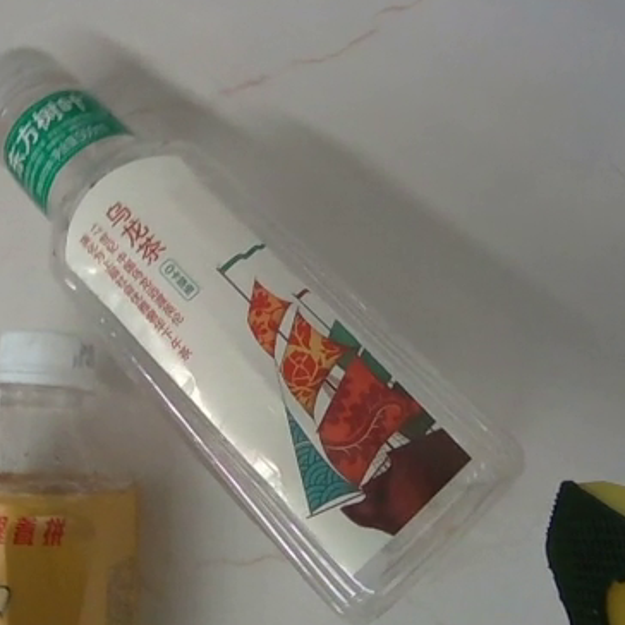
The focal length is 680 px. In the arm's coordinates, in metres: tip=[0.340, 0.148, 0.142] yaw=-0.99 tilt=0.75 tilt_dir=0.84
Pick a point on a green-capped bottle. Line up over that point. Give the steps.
Green-capped bottle: pixel (254, 392)
Going straight down, the gripper lands at: (286, 485)
Offset right in the picture ≈ -0.007 m
Offset up in the picture ≈ 0.021 m
Picture right, in the arm's axes = (cos(yaw), sin(yaw)) = (cos(-0.99), sin(-0.99)) = (0.549, -0.836)
Picture up, in the arm's axes = (-sin(yaw), cos(yaw)) = (0.836, 0.549)
Move = offset right × picture right + offset up × picture up = -0.007 × (0.549, -0.836) + 0.021 × (0.836, 0.549) = (0.014, 0.017) m
New position = tip + move = (0.340, 0.148) + (0.014, 0.017) = (0.354, 0.165) m
Length of the move = √(0.014² + 0.017²) = 0.022 m
Lined up before the move (within 0.02 m)? 0.022 ≥ 0.02, so no
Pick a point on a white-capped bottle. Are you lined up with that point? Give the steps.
White-capped bottle: pixel (23, 529)
Going straight down, the gripper lands at: (286, 485)
Offset right in the picture ≈ -0.070 m
Offset up in the picture ≈ -0.013 m
Picture right, in the arm's axes = (cos(yaw), sin(yaw)) = (cos(-0.99), sin(-0.99)) = (0.549, -0.836)
Picture up, in the arm's axes = (-sin(yaw), cos(yaw)) = (0.836, 0.549)
Move = offset right × picture right + offset up × picture up = -0.070 × (0.549, -0.836) + (-0.013) × (0.836, 0.549) = (-0.049, 0.051) m
New position = tip + move = (0.340, 0.148) + (-0.049, 0.051) = (0.291, 0.199) m
Length of the move = √((-0.049)² + 0.051²) = 0.071 m
Lined up (within 0.02 m)? 0.071 ≥ 0.02, so no
